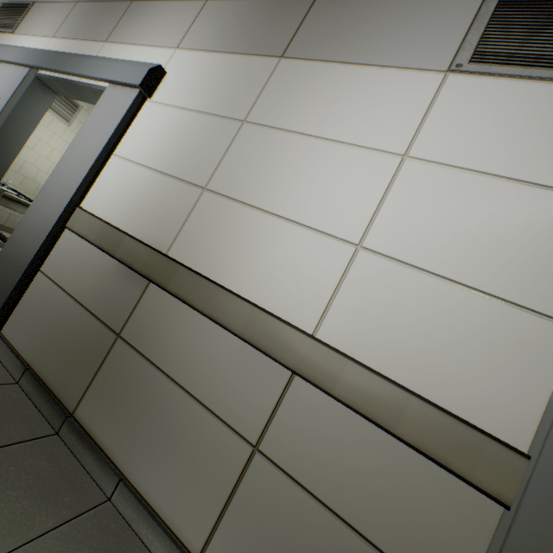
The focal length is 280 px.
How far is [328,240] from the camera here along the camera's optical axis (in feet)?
4.40

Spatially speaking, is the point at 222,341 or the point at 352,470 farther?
the point at 222,341

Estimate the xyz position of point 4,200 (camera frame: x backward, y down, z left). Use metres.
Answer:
(-3.20, -0.88, 3.14)

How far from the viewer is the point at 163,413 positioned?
1.37m

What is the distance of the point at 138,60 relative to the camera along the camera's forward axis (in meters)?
2.33

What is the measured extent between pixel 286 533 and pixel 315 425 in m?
0.41

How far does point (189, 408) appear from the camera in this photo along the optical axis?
1.34 metres

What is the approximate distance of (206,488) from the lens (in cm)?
121

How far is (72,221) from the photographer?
1.95 meters

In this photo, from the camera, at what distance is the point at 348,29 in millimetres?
1668

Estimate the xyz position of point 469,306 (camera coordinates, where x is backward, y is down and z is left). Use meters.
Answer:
(-1.08, 0.12, -0.75)

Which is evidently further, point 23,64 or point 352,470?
point 23,64

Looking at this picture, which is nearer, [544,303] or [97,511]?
[544,303]

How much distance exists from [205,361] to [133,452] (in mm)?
569

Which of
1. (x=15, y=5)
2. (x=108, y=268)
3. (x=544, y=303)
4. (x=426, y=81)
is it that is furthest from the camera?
(x=15, y=5)

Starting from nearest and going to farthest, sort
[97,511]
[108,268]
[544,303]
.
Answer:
1. [544,303]
2. [97,511]
3. [108,268]

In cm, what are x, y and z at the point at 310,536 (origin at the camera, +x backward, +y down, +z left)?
(-104, 98, -13)

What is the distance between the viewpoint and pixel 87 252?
188 cm

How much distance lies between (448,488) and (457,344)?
1.61ft

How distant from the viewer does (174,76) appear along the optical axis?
2107mm

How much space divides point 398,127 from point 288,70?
0.85m

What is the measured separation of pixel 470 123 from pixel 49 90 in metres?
3.99

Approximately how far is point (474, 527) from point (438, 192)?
1244mm
